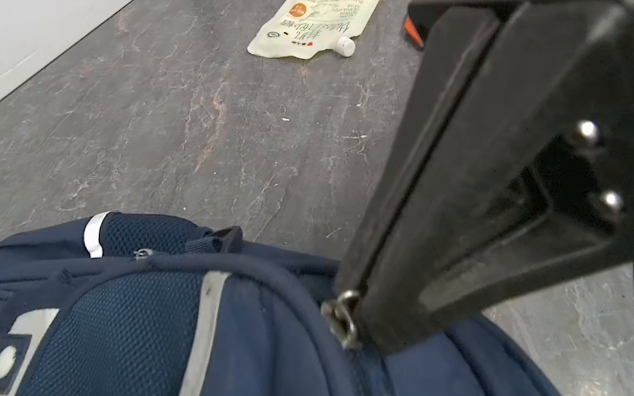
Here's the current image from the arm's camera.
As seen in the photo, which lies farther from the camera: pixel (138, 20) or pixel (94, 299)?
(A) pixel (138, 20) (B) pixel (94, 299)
A
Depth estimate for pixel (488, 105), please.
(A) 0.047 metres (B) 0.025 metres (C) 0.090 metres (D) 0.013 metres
C
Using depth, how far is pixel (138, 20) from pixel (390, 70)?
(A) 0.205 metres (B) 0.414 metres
B
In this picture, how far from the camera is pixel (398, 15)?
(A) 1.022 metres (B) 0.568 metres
B
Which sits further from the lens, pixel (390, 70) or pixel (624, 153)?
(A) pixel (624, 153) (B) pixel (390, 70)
B
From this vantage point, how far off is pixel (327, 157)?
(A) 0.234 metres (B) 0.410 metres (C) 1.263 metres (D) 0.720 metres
B
